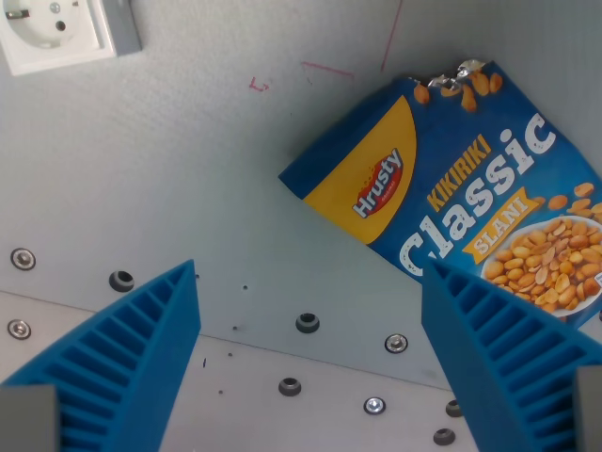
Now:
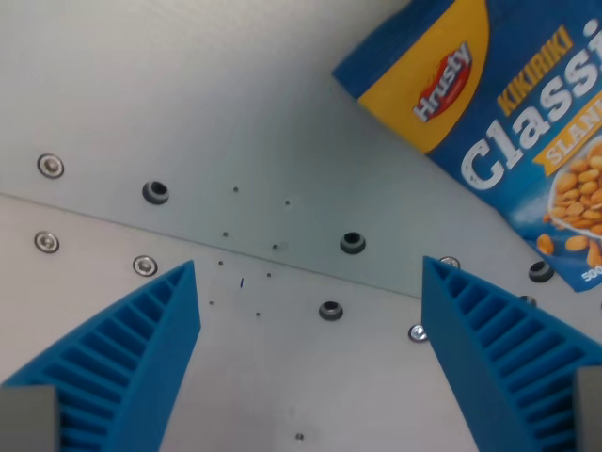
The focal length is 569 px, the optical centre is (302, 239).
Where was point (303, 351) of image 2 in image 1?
[265, 426]
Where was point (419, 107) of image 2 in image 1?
[359, 206]
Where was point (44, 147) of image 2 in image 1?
[17, 241]
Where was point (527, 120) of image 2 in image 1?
[454, 215]
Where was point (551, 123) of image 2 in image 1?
[476, 218]
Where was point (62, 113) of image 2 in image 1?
[34, 211]
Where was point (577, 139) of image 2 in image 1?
[500, 232]
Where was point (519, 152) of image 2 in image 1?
[450, 243]
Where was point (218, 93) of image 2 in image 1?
[179, 191]
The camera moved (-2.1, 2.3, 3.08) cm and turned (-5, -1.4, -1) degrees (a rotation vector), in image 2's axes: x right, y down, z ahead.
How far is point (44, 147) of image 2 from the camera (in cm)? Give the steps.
Same point in image 1: (17, 241)
Lens distortion: small
With the camera's turn undone = (17, 241) rotated by (5, 1.4, 1) degrees = (34, 187)
Disparity in y = 187 - 147 = 40 px
Pixels from centre = 187 - 239 = -52 px
Depth = (focal length · move down - pixels from centre · move ahead) / disparity = (569 · 2.3 - (-52) · 3.08) / 40 = (1308.7 - (-160.16)) / 40 = 1468.86 / 40 = 36.7 cm
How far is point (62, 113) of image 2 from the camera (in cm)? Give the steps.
Same point in image 1: (34, 211)
Lens distortion: small
With the camera's turn undone = (34, 211) rotated by (5, 1.4, 1) degrees = (50, 157)
Disparity in y = 157 - 113 = 44 px
Pixels from centre = 157 - 239 = -82 px
Depth = (focal length · move down - pixels from centre · move ahead) / disparity = (569 · 2.3 - (-82) · 3.08) / 44 = (1308.7 - (-252.56)) / 44 = 1561.26 / 44 = 35.5 cm
